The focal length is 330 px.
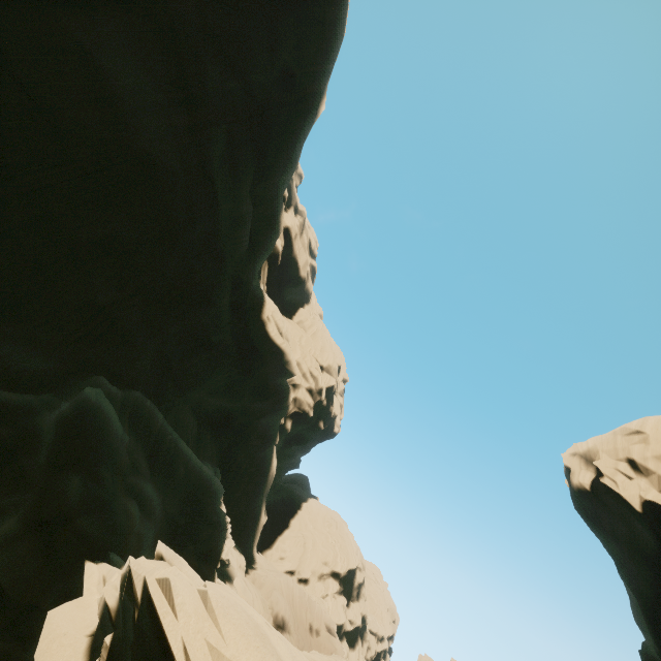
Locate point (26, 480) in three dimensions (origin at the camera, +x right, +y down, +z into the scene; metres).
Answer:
(-9.88, 4.88, 10.73)

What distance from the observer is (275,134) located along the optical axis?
19188 millimetres

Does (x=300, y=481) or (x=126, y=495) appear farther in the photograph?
(x=300, y=481)

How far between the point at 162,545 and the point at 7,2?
16771mm

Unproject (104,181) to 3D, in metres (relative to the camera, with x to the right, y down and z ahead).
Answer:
(-9.52, -6.30, 13.95)

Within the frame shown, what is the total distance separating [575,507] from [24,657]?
27.8m

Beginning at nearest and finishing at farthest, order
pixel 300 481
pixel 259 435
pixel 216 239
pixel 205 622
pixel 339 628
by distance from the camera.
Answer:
pixel 205 622 < pixel 216 239 < pixel 259 435 < pixel 339 628 < pixel 300 481

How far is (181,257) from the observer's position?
19.0m

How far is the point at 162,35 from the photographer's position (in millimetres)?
12422

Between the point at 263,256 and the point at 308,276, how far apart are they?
2787 cm

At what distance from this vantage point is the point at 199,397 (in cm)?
2614

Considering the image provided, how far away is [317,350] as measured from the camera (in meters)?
49.8

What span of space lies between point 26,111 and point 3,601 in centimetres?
1502

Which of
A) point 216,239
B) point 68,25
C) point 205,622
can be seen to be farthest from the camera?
point 216,239

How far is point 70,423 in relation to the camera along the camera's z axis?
1097 cm

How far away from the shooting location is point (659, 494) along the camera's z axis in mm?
15633

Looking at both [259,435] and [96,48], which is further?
[259,435]

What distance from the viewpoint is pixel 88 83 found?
12617 mm

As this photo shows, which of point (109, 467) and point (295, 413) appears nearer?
point (109, 467)

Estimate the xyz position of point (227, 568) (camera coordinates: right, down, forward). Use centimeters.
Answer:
(-660, 1530, 2123)

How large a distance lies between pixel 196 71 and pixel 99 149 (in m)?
5.35

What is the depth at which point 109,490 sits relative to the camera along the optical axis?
39.1 ft

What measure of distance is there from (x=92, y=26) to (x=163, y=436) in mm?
17342
